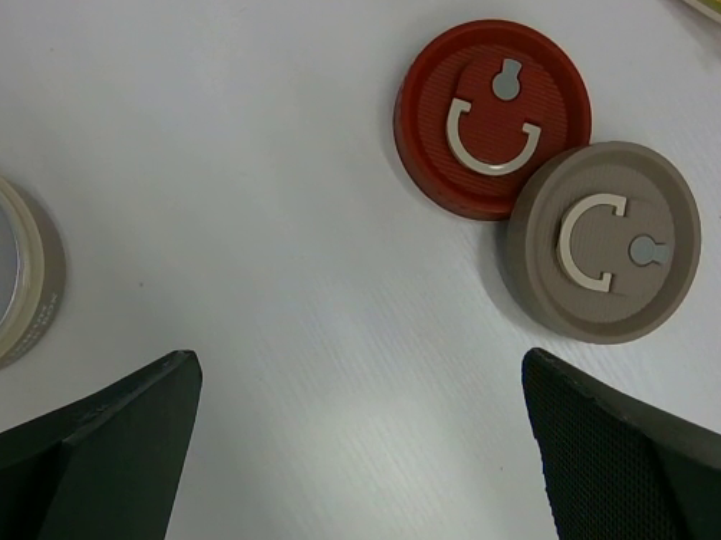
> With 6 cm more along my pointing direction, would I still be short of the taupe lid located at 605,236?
Yes.
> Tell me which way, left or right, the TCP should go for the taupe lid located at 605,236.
right
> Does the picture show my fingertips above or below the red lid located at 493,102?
Below.
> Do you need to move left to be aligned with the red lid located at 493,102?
No.
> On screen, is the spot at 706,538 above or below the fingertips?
Below.
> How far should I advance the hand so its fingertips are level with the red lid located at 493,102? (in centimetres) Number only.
21.3
